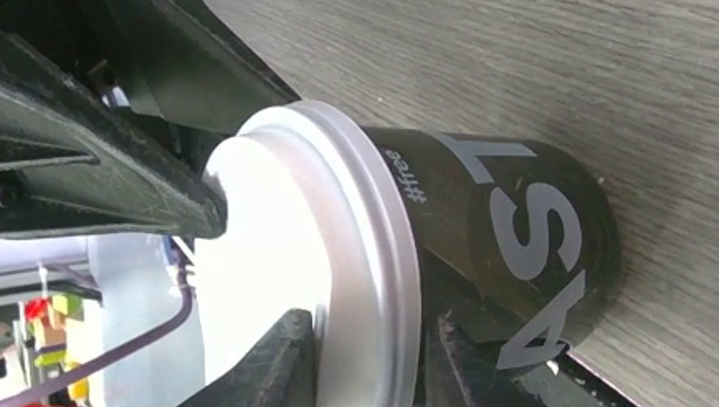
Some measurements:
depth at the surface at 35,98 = 174 mm
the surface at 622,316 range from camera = 204 mm
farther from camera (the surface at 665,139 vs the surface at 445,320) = The surface at 665,139
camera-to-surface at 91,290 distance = 789 mm
